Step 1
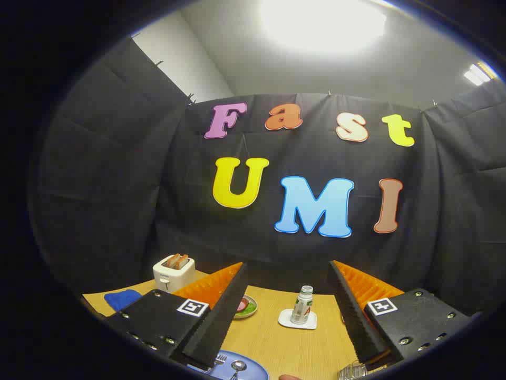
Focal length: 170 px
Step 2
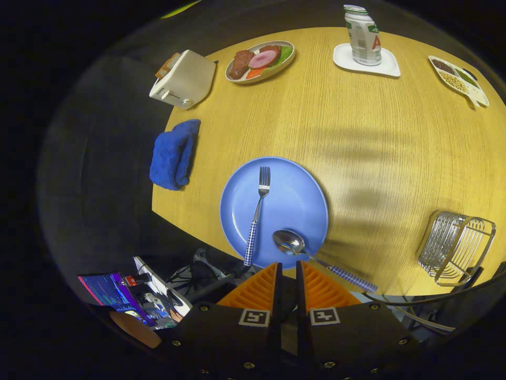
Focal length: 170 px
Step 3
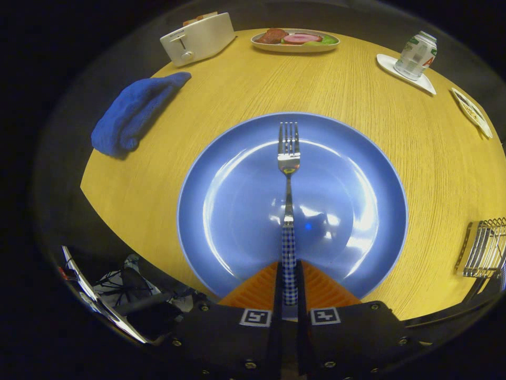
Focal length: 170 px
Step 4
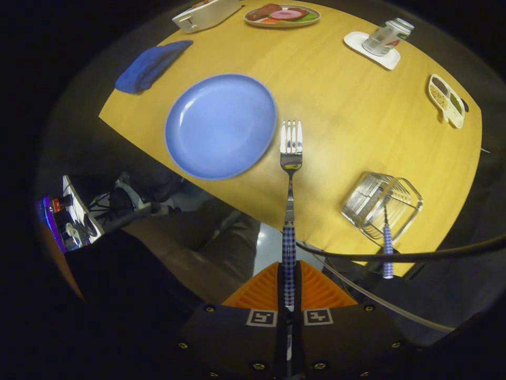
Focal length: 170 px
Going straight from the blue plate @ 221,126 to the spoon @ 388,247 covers 34.0 cm.
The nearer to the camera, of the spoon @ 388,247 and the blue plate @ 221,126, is the spoon.
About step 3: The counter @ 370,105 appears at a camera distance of 16.3 cm.
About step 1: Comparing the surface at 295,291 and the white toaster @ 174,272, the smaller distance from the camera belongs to the white toaster @ 174,272.
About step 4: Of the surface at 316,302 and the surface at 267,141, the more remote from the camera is the surface at 267,141.
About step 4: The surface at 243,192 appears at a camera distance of 30.4 cm.
